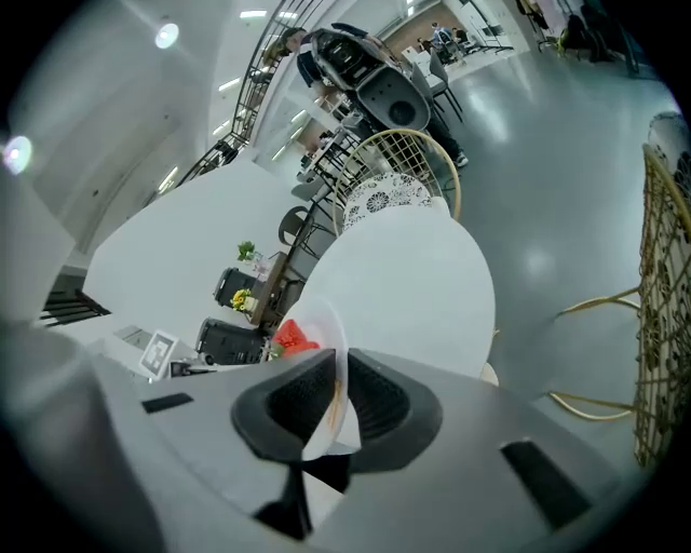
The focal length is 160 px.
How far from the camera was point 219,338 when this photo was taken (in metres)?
1.973

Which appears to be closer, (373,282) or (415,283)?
(415,283)

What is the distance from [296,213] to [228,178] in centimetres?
217.5

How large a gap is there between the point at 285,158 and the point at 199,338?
5191 mm

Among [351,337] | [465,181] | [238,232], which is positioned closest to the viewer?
[351,337]

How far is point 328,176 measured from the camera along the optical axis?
2.003 m

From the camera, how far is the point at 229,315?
236.3cm

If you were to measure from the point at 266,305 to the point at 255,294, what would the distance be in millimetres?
223

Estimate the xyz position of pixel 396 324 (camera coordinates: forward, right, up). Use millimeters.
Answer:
(240, 83, -80)

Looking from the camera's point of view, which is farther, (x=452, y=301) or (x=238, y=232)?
(x=238, y=232)

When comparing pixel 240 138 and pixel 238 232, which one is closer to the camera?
pixel 238 232

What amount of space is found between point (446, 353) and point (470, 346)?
3.0cm

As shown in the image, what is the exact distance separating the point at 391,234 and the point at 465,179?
117.4cm

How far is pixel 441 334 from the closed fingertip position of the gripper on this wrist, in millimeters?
154

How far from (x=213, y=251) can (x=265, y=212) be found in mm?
1258

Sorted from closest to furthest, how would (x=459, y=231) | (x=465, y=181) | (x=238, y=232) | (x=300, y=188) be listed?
(x=459, y=231) → (x=465, y=181) → (x=300, y=188) → (x=238, y=232)

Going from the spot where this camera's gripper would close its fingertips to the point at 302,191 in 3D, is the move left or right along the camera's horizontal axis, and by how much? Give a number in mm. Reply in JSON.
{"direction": "left", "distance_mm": 524}

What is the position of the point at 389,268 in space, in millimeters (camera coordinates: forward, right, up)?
(305, 88, 9)

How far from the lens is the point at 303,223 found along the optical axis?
223.2 centimetres

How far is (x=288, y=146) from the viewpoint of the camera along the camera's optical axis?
432.5 cm

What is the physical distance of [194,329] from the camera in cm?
201.5

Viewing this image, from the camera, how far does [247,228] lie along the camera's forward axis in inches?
110.61

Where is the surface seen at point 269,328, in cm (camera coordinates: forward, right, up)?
(261.2, -127.4, -96.9)

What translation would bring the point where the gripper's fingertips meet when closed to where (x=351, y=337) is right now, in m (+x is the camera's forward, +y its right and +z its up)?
(0.192, 0.023, -0.070)

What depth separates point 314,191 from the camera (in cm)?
200.4

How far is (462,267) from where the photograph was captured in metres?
0.198

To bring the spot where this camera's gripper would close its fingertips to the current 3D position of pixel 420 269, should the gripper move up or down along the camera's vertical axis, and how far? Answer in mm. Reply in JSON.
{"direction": "up", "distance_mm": 59}
